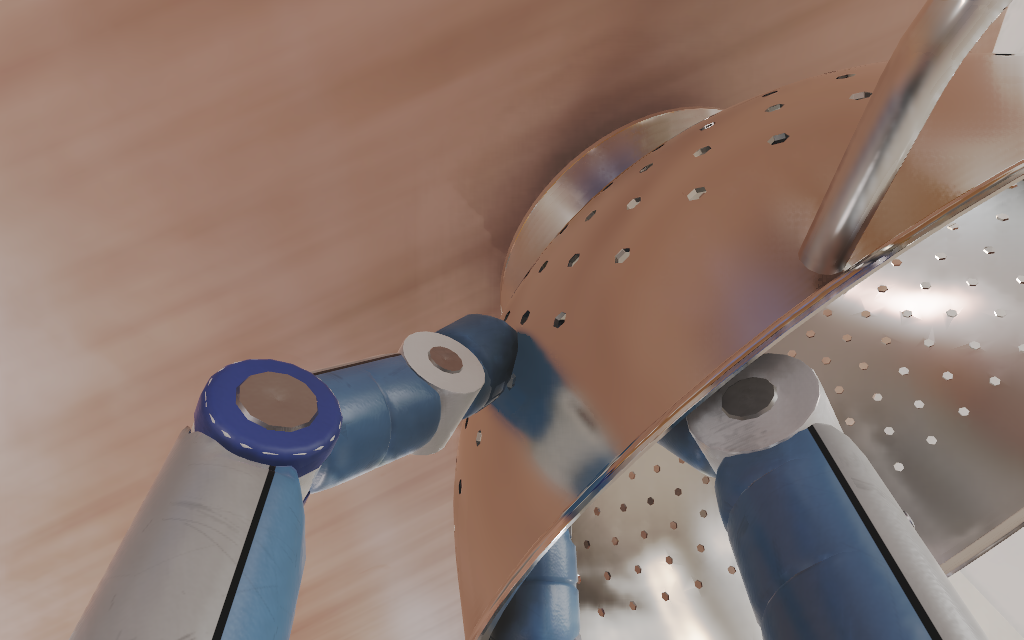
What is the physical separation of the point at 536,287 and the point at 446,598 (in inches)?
14.36

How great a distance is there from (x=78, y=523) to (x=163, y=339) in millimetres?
107

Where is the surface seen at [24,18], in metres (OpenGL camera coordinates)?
(-0.117, 0.072, -0.146)

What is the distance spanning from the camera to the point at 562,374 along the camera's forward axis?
0.353ft

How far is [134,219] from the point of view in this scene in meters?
0.186

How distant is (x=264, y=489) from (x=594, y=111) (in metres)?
0.189

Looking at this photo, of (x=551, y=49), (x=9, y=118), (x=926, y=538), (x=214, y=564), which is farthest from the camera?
(x=926, y=538)

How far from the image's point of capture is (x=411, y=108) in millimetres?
196

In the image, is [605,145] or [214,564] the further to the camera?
[605,145]

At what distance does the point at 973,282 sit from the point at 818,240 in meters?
2.291

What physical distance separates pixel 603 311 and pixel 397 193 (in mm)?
128

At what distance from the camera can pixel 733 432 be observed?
0.254ft

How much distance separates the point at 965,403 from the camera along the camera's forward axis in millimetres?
237

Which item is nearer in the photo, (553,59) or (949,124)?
(949,124)

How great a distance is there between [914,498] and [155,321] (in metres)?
0.298

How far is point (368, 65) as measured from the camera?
0.182m

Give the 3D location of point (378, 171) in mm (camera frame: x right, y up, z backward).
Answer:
(-45, 50, -205)

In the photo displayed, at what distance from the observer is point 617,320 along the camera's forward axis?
10.2 cm

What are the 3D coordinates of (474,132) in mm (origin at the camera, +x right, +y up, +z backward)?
(-13, 64, -209)

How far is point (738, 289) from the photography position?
0.088m

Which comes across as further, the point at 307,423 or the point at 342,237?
the point at 342,237

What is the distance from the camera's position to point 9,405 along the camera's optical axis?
210 millimetres

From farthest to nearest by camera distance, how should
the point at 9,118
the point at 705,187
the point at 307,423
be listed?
the point at 9,118, the point at 705,187, the point at 307,423
